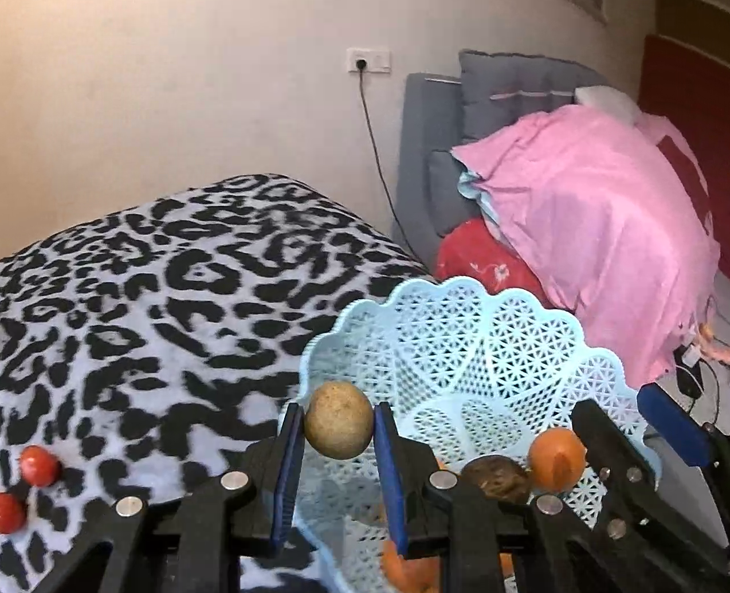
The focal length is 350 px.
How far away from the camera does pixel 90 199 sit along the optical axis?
2.719 ft

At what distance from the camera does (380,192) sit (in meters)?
1.392

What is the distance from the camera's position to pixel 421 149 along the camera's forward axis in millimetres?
1244

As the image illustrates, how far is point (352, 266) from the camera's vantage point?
12.71 inches

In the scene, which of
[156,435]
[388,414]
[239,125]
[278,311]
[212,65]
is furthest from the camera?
[239,125]

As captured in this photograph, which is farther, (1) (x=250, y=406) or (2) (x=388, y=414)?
(1) (x=250, y=406)

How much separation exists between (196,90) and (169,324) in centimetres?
95.0

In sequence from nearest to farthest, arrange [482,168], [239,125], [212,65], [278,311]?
[278,311] → [212,65] → [239,125] → [482,168]

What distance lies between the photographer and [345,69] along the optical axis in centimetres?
104.0

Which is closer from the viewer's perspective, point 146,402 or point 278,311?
point 146,402

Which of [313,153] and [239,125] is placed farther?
[313,153]

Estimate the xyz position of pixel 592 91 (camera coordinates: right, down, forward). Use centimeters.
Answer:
(112.3, -101.4, 124.0)

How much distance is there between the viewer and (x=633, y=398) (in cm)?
17.1

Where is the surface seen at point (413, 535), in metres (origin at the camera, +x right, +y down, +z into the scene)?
(0.011, 0.050, 0.062)

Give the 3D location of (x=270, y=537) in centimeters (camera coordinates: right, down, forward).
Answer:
(-1.9, 5.1, 6.0)

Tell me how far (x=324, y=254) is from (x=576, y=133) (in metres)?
1.155

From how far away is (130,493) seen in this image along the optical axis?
0.143 meters

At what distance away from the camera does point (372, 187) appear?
1.357 meters

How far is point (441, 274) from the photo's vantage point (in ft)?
4.175

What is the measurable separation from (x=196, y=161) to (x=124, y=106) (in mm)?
314

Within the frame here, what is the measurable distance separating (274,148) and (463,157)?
25.39 inches

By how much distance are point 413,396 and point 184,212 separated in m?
0.355

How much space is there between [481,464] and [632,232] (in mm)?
832
